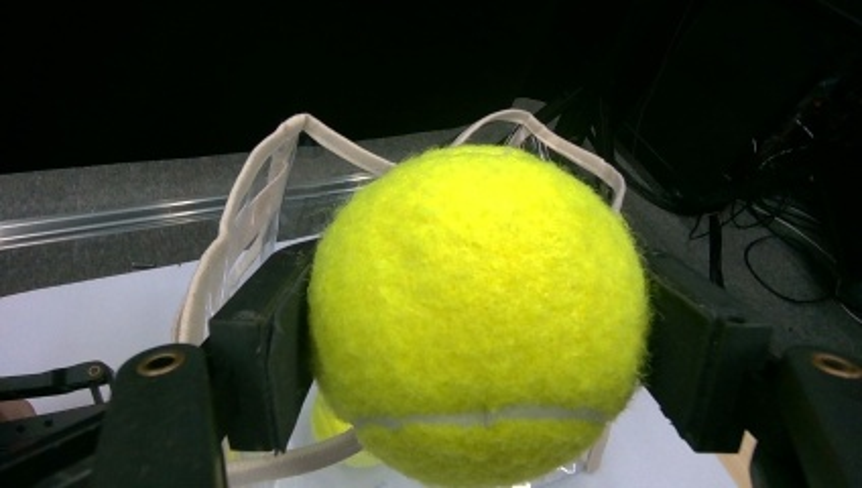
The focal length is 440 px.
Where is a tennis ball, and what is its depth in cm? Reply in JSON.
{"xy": [480, 303], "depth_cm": 6.6}
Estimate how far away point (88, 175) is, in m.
1.21
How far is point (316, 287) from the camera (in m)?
0.08
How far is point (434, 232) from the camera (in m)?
0.07
